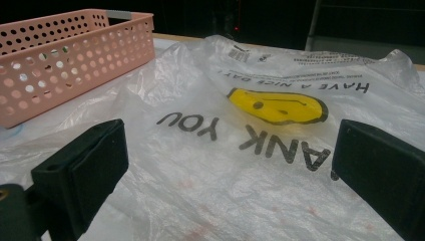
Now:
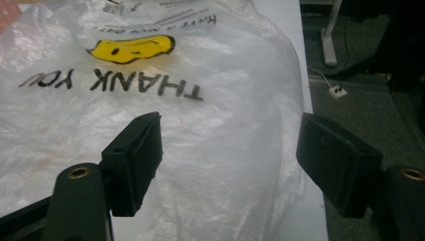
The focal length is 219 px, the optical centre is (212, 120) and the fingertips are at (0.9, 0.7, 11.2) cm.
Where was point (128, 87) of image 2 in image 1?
[292, 159]
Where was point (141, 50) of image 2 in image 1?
[289, 110]
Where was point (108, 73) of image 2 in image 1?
[264, 134]
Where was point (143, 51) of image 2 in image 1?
[292, 112]
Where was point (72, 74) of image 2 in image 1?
[217, 124]
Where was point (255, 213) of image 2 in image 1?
out of view
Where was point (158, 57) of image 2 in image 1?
[317, 126]
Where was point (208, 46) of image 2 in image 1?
[368, 120]
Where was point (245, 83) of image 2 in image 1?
out of view
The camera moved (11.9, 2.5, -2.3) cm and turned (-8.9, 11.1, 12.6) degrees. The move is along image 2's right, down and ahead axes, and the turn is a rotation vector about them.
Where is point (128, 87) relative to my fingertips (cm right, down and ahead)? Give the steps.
Same point in image 1: (292, 159)
Lens distortion: small
With the camera's turn undone = (292, 159) rotated by (8.9, -11.1, -12.6) degrees = (249, 111)
Disparity in x = 249 - 128 = 121 px
Pixels from centre = 249 - 212 = 37 px
Depth = (focal length * move right - pixels from centre * move ahead) / disparity = (219 * 11.9 - 37 * (-2.3)) / 121 = (2606.1 - (-85.1)) / 121 = 2691.2 / 121 = 22.2 cm
Right of the camera = (x - centre x) * depth / focal length = (128 - 212) * 22.2 / 219 = -8.5 cm
Down from the camera = (y - centre y) * depth / focal length = (87 - 120) * 22.2 / 219 = -3.3 cm
From the fingertips = (right, down, depth) - fingertips = (-8.5, -3.3, 22.2) - (0.9, 0.7, 11.2) = (-9.4, -4.0, 11.0) cm
Would closing now pinch that exact spot? no
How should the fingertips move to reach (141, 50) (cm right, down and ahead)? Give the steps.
Same point in image 1: (289, 110)
Lens distortion: small
With the camera's turn undone = (289, 110) rotated by (8.9, -11.1, -12.6) degrees = (238, 65)
Disparity in x = 238 - 141 = 97 px
Pixels from centre = 238 - 212 = 26 px
Depth = (focal length * move right - pixels from centre * move ahead) / disparity = (219 * 11.9 - 26 * (-2.3)) / 97 = (2606.1 - (-59.8)) / 97 = 2665.9 / 97 = 27.5 cm
Right of the camera = (x - centre x) * depth / focal length = (141 - 212) * 27.5 / 219 = -8.9 cm
Down from the camera = (y - centre y) * depth / focal length = (50 - 120) * 27.5 / 219 = -8.8 cm
From the fingertips = (right, down, depth) - fingertips = (-8.9, -8.8, 27.5) - (0.9, 0.7, 11.2) = (-9.8, -9.5, 16.3) cm
Would closing now pinch that exact spot? no
